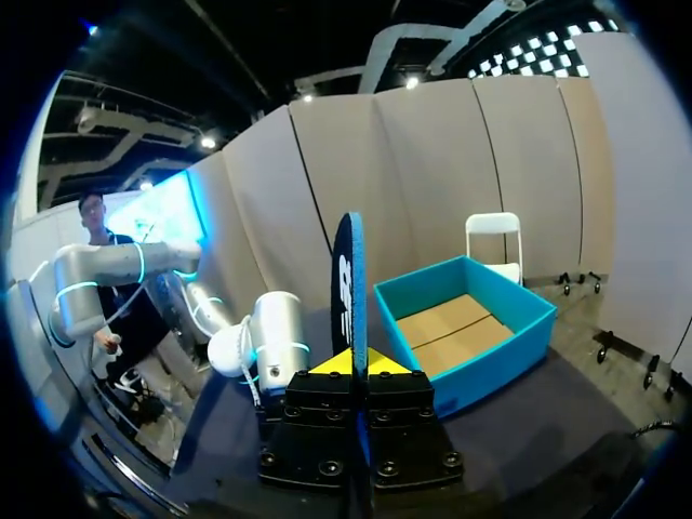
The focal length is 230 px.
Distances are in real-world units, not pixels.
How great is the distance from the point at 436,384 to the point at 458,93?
1.914 metres

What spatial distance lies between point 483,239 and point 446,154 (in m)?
0.781

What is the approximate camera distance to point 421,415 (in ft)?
0.219

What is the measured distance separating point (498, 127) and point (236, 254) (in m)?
2.457

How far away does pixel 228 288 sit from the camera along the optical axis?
6.119 feet

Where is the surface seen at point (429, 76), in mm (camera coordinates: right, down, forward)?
(1305, -3610, 3063)

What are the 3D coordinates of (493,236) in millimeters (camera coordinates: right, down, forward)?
(1124, -252, 1693)

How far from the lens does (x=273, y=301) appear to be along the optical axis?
0.399 m

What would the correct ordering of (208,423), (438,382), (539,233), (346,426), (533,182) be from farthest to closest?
(539,233) > (533,182) > (208,423) > (438,382) > (346,426)

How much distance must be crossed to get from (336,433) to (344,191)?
1.571 metres

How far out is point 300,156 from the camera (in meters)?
1.344

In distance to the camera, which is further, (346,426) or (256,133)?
(256,133)

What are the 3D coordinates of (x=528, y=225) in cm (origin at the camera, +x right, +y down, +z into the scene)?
(139.8, -33.9, 151.3)

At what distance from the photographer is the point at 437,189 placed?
165.6 cm

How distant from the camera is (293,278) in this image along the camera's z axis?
1811 mm

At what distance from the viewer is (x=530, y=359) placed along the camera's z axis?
34.2 centimetres

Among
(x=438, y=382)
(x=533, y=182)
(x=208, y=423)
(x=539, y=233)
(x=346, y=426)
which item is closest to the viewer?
(x=346, y=426)

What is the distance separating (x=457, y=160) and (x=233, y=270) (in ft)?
6.980

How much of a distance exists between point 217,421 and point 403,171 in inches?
72.76

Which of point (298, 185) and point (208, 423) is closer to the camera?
point (208, 423)

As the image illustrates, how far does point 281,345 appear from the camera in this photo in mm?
351

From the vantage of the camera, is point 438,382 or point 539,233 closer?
point 438,382

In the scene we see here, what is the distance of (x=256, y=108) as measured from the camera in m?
3.729
